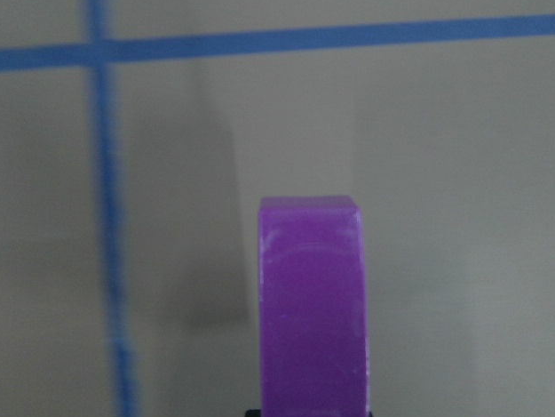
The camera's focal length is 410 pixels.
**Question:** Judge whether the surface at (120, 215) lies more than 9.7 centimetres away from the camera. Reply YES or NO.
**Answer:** YES

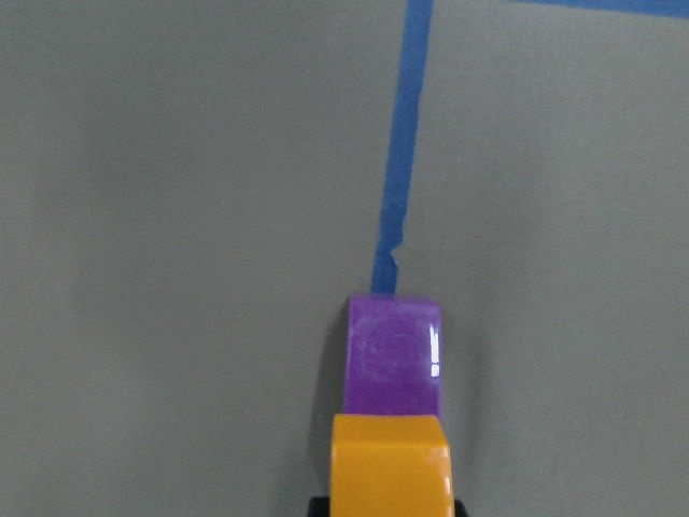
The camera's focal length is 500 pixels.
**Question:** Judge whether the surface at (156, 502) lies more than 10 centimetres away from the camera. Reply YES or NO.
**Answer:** YES

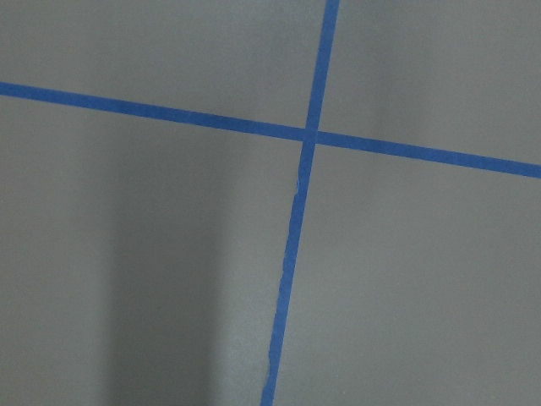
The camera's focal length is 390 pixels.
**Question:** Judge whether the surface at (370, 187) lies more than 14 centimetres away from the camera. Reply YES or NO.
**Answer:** YES

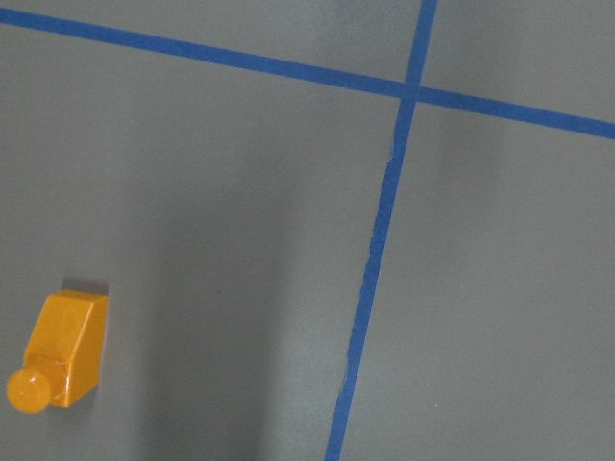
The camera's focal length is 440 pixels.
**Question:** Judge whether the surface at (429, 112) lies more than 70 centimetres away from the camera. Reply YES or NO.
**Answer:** NO

